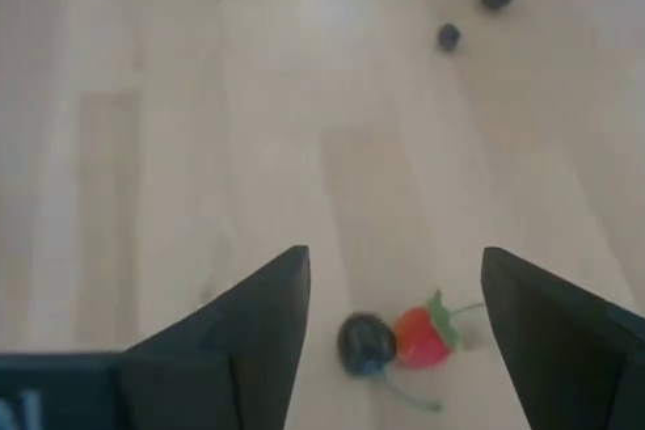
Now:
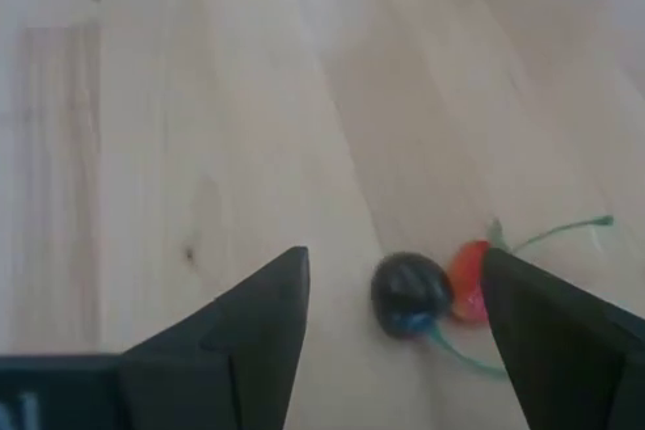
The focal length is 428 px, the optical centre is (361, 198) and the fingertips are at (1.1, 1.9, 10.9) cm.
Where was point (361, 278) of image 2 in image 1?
[332, 328]
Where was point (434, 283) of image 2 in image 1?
[383, 338]
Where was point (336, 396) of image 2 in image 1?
[307, 418]
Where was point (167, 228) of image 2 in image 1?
[190, 275]
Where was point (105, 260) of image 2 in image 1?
[143, 298]
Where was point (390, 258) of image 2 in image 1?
[353, 315]
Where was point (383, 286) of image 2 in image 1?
[346, 336]
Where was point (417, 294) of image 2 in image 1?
[370, 345]
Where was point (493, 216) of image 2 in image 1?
[436, 287]
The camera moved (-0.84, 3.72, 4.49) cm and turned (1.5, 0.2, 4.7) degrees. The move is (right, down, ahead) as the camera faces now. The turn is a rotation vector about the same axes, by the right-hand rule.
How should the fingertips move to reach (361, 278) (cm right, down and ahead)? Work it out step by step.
Same point in image 1: (332, 328)
Lens distortion: small
With the camera's turn undone = (332, 328) rotated by (-1.5, -0.2, -4.7) degrees = (342, 342)
Parallax in y = 342 - 278 = 64 px
Pixels from centre = 342 - 198 = 144 px
Depth = (focal length · move down - pixels from centre · move ahead) / parallax = (428 · 3.72 - 144 · 4.49) / 64 = (1592.16 - 646.56) / 64 = 945.6 / 64 = 14.8 cm
Right of the camera = (x - centre x) · depth / focal length = (361 - 361) · 14.8 / 428 = 0.0 cm
Down from the camera = (y - centre y) · depth / focal length = (278 - 198) · 14.8 / 428 = 2.8 cm
From the fingertips = (right, down, depth) - fingertips = (0.0, 2.8, 14.8) - (1.1, 1.9, 10.9) = (-1.1, 0.9, 3.9) cm
Would the fingertips close on that exact spot? no
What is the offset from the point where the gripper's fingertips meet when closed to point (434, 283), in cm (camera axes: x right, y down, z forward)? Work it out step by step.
Same point in image 1: (383, 338)
Lens distortion: small
With the camera's turn undone = (383, 338) rotated by (-1.5, -0.2, -4.7) degrees = (394, 348)
Parallax in y = 348 - 283 = 65 px
Pixels from centre = 348 - 198 = 150 px
Depth = (focal length · move down - pixels from centre · move ahead) / parallax = (428 · 3.72 - 150 · 4.49) / 65 = (1592.16 - 673.5) / 65 = 918.66 / 65 = 14.1 cm
Right of the camera = (x - centre x) · depth / focal length = (434 - 361) · 14.1 / 428 = 2.4 cm
Down from the camera = (y - centre y) · depth / focal length = (283 - 198) · 14.1 / 428 = 2.8 cm
From the fingertips = (right, down, depth) - fingertips = (2.4, 2.8, 14.1) - (1.1, 1.9, 10.9) = (1.3, 0.9, 3.2) cm
Would the fingertips close on that exact spot? no
